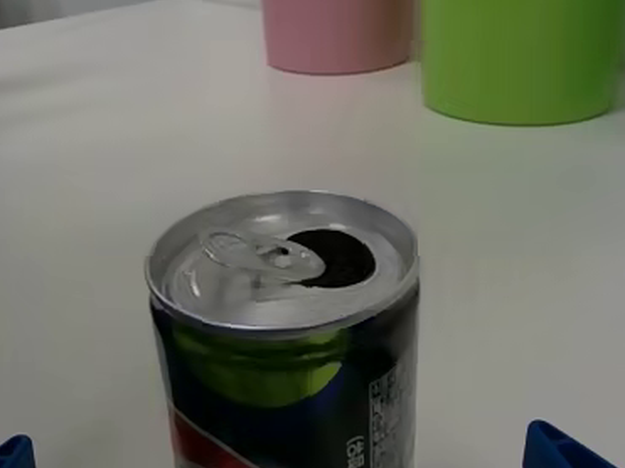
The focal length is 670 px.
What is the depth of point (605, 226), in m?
0.340
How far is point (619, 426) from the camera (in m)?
0.219
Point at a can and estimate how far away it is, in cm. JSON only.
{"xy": [293, 441], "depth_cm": 11.7}
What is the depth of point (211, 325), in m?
0.109
